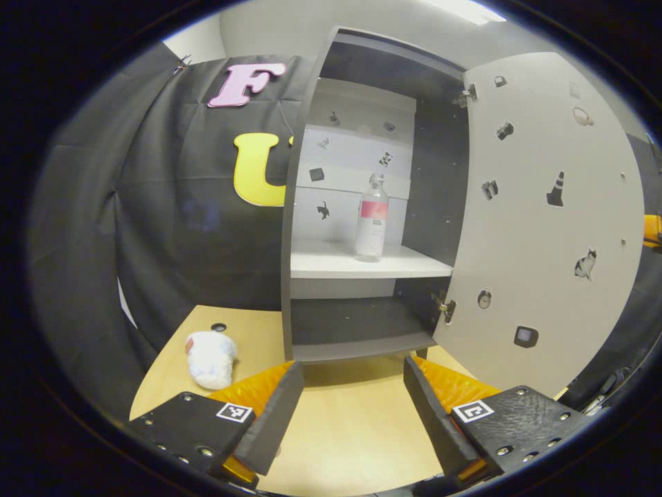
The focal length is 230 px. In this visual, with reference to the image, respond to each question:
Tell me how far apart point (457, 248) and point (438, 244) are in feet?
0.25

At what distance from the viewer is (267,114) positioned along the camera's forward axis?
2.291 feet

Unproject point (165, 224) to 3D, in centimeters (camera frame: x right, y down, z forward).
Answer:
(-65.3, -10.8, 67.8)

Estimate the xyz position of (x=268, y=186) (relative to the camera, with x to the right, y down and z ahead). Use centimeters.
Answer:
(-23.2, -25.9, 75.8)

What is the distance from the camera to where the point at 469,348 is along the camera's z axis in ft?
1.12

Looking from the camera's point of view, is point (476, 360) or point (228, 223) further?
point (228, 223)

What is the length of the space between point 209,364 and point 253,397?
0.43 m

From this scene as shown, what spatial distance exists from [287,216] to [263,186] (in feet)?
1.64

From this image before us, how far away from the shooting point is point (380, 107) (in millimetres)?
586

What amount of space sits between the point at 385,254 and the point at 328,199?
0.25 meters

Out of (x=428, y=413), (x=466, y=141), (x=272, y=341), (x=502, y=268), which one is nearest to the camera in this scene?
(x=428, y=413)

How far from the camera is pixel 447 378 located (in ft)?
0.32

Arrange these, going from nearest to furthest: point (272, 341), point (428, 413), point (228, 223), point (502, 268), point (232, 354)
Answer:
point (428, 413) → point (502, 268) → point (232, 354) → point (272, 341) → point (228, 223)

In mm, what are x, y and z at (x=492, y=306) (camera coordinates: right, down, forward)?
(290, 121, 309)

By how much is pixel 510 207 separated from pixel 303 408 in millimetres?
638

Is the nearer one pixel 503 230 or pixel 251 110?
pixel 503 230

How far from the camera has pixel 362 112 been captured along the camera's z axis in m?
0.58

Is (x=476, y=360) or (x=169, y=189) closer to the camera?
(x=476, y=360)

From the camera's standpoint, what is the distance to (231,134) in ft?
2.24

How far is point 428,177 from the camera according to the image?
56.3 cm

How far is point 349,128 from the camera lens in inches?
23.36

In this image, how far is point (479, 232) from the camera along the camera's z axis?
0.36 m

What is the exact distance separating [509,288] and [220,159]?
3.113 ft
